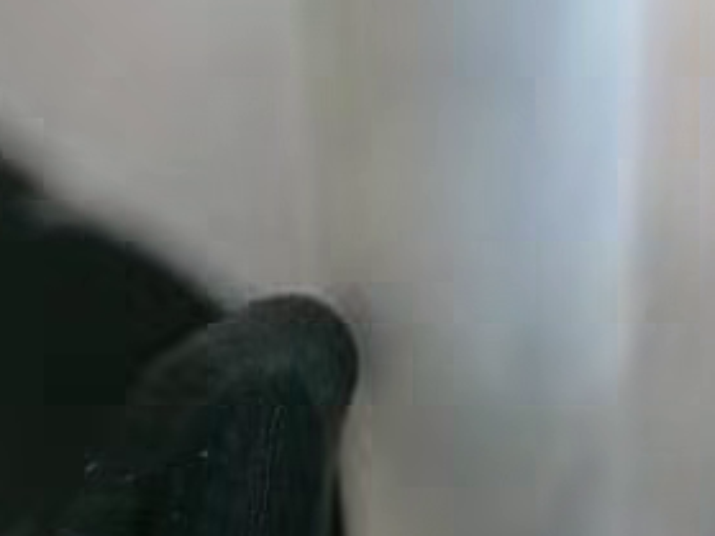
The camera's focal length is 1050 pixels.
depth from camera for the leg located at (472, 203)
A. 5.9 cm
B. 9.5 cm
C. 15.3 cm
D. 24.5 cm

B

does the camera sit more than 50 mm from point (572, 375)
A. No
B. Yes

B

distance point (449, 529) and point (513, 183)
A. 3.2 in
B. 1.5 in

B

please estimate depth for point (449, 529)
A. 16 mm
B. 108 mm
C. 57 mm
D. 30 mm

B

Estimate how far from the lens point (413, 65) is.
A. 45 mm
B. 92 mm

B

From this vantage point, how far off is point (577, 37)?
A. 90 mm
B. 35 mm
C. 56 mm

A

